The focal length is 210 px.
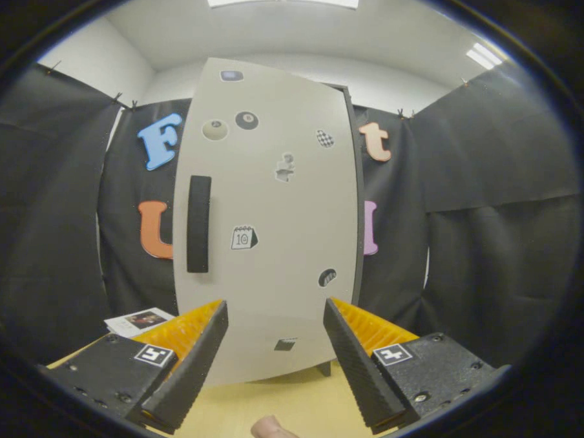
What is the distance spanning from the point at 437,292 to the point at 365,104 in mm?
1485

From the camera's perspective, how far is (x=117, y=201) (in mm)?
796

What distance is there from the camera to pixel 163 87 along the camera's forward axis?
1.287 meters

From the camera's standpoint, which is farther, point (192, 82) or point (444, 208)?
point (192, 82)

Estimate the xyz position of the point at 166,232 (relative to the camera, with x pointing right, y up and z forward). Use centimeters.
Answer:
(-54.7, -6.3, 81.4)

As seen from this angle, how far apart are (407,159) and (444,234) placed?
491mm

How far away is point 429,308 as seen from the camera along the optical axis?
2.699 ft

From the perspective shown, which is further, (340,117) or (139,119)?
(139,119)

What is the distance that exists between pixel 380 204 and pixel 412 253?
0.335 metres

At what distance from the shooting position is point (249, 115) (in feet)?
1.032

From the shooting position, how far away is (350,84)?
1.331 meters

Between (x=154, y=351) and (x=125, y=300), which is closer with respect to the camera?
(x=154, y=351)

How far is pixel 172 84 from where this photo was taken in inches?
51.08

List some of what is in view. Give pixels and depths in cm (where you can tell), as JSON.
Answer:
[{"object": "shoe cabinet", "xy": [271, 244]}, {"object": "printed paper card", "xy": [138, 320], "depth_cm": 48.7}, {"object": "light wooden tabletop", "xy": [278, 398]}, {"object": "long dark vertical handle", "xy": [198, 224]}]

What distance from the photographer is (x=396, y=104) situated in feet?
4.341

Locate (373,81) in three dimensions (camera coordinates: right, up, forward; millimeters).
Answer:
(746, 1361, 1355)

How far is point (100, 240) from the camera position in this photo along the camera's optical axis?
2.467 feet

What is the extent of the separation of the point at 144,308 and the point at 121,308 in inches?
6.65
